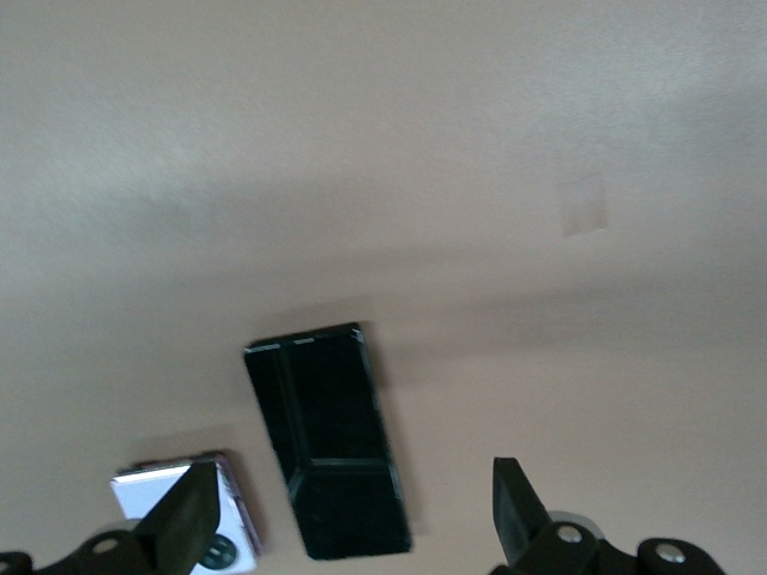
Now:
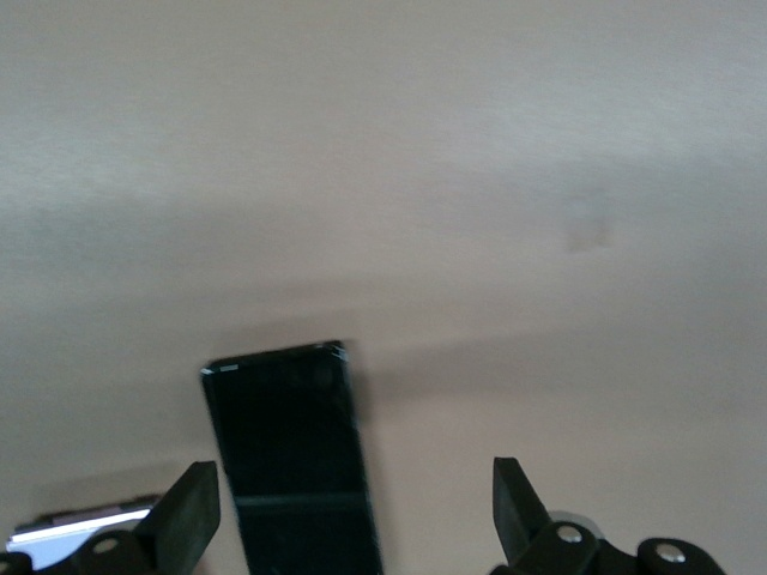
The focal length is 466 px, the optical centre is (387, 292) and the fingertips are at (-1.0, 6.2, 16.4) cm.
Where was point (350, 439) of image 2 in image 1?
[370, 409]
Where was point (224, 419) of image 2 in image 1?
[264, 390]
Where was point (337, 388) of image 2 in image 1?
[356, 365]
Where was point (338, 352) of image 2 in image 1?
[355, 334]
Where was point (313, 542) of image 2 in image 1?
[345, 501]
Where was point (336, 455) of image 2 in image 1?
[359, 424]
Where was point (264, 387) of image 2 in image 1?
[294, 363]
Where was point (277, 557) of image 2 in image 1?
[318, 515]
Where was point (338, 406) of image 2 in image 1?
[358, 381]
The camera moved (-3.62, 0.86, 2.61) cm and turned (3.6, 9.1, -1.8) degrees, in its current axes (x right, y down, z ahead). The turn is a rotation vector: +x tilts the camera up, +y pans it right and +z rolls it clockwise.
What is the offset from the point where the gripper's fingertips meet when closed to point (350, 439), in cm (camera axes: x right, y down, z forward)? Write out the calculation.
Same point in image 1: (370, 409)
Lens distortion: small
Without the rotation = (370, 409) rotated by (-3.6, -9.1, 1.8) degrees = (289, 442)
Shift in x = 289 - 350 = -61 px
Pixels from centre = 289 - 387 = -98 px
Depth = (focal length * move right - pixels from centre * move ahead) / shift = (466 * (-3.62) - (-98) * 2.61) / (-61) = (-1686.92 - (-255.78)) / (-61) = -1431.14 / (-61) = 23.5 cm
Right of the camera = (x - centre x) * depth / focal length = (350 - 387) * 23.5 / 466 = -1.9 cm
Down from the camera = (y - centre y) * depth / focal length = (439 - 292) * 23.5 / 466 = 7.4 cm
Offset = (right, down, depth) - fingertips = (-1.9, 7.4, 23.5) - (-1.0, 6.2, 16.4) = (-0.9, 1.2, 7.1) cm
If I closed now, would that point be between the fingertips? no
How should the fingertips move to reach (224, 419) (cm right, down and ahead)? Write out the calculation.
Same point in image 1: (264, 390)
Lens distortion: small
Without the rotation = (264, 390) rotated by (-3.6, -9.1, 1.8) degrees = (174, 422)
Shift in x = 174 - 224 = -50 px
Pixels from centre = 174 - 387 = -213 px
Depth = (focal length * move right - pixels from centre * move ahead) / shift = (466 * (-3.62) - (-213) * 2.61) / (-50) = (-1686.92 - (-555.93)) / (-50) = -1130.99 / (-50) = 22.6 cm
Right of the camera = (x - centre x) * depth / focal length = (224 - 387) * 22.6 / 466 = -7.9 cm
Down from the camera = (y - centre y) * depth / focal length = (419 - 292) * 22.6 / 466 = 6.2 cm
Offset = (right, down, depth) - fingertips = (-7.9, 6.2, 22.6) - (-1.0, 6.2, 16.4) = (-6.9, 0.0, 6.2) cm
If I closed now, would that point be between the fingertips? no
